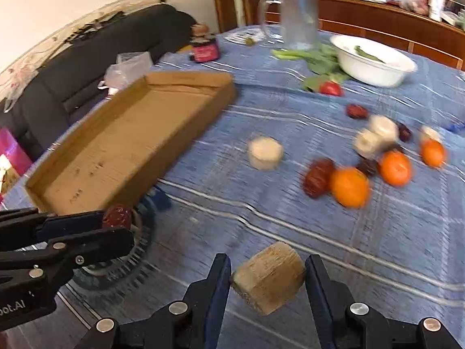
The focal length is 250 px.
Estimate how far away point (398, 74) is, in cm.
32.1
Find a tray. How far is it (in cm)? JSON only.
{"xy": [127, 143], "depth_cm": 30.8}
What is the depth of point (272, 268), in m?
0.108
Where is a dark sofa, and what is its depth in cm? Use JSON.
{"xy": [87, 50], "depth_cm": 80.8}
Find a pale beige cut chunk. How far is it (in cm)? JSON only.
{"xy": [269, 283], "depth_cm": 10.6}
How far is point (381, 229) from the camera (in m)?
0.201
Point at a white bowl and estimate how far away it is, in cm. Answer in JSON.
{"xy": [375, 62], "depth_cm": 30.5}
